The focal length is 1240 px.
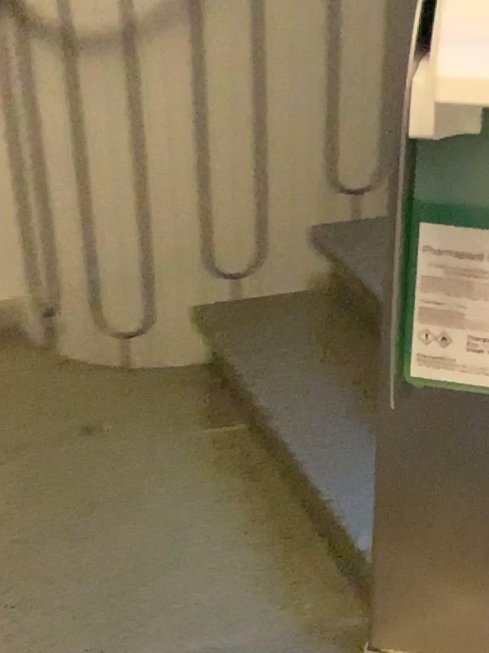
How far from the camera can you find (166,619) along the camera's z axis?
7.20ft

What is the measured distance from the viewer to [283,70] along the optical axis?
10.4 feet

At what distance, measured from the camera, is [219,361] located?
2854mm

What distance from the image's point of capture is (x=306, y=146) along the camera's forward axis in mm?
3241

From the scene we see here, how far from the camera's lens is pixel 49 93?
308cm

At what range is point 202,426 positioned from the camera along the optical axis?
9.19 feet

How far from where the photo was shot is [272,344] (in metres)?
2.83

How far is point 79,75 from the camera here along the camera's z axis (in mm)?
3084

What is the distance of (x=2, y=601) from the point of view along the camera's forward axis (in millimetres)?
2246
